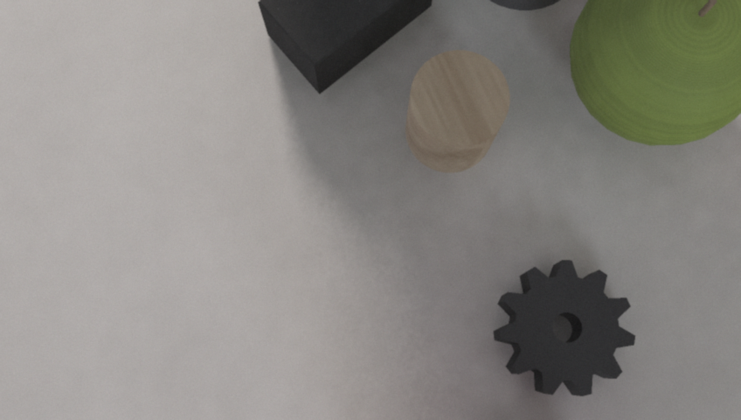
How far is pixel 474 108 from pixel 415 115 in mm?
23

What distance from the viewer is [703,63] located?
0.946 feet

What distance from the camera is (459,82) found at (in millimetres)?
312

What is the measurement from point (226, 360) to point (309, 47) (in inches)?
5.38

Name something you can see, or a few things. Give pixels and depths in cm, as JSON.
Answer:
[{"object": "gear", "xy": [583, 318], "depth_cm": 32.0}]

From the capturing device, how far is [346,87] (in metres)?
0.358

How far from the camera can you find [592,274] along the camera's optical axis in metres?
0.326

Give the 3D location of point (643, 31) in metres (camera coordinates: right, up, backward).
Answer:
(0.102, 0.067, -0.292)

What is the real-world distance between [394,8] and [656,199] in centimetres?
14.3

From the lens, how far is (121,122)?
1.164 feet

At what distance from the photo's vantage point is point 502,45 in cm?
36.2

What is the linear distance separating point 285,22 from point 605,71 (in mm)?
131

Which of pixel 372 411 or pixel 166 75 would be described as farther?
pixel 166 75

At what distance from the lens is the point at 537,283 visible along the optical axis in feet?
1.061

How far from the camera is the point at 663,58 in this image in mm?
290

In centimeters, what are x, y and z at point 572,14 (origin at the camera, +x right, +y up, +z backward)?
(9.4, 9.1, -36.5)

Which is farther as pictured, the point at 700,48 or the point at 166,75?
the point at 166,75
